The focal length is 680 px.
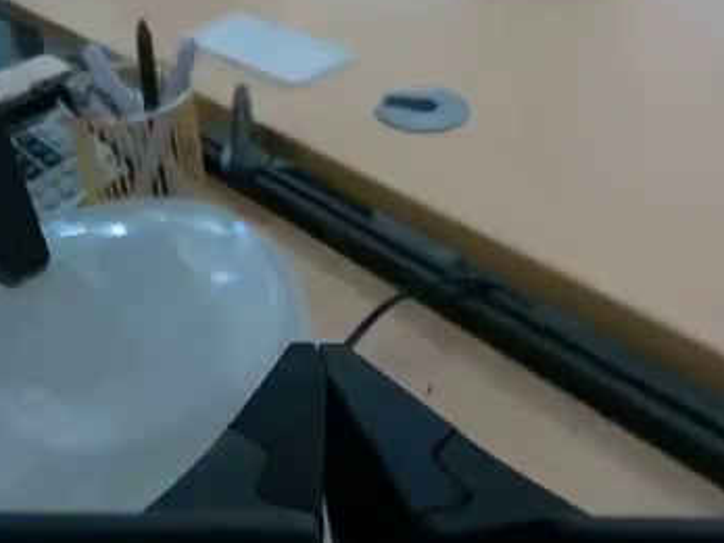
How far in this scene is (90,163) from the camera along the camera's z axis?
38.8cm

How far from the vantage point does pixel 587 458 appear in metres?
0.322

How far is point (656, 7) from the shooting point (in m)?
0.713

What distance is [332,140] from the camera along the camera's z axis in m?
0.526

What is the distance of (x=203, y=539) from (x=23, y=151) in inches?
20.37

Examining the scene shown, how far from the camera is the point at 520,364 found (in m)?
0.360

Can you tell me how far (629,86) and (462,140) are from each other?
0.164 m

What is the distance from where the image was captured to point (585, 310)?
40.7cm

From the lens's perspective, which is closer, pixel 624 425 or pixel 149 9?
pixel 624 425

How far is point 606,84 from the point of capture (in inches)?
23.33

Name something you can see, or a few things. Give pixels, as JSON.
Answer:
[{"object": "globe", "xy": [88, 318]}]

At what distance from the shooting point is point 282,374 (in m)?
0.090

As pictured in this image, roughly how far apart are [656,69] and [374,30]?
0.255m

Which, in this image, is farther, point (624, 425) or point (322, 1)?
point (322, 1)

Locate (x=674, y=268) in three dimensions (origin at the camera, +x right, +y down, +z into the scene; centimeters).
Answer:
(17.5, -0.2, 41.9)

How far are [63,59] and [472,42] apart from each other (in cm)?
40.9

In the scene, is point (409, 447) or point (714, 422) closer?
point (409, 447)

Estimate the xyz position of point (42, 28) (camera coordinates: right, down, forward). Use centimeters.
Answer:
(-38.1, -29.2, 75.3)
